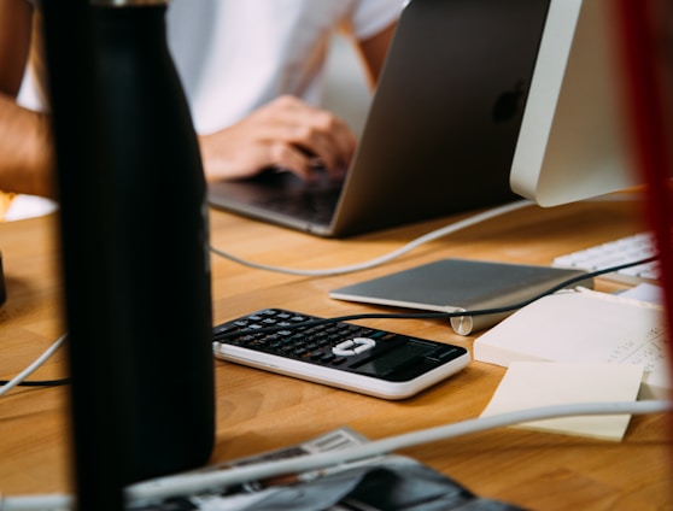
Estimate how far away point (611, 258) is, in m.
1.232
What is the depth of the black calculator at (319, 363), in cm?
98.6
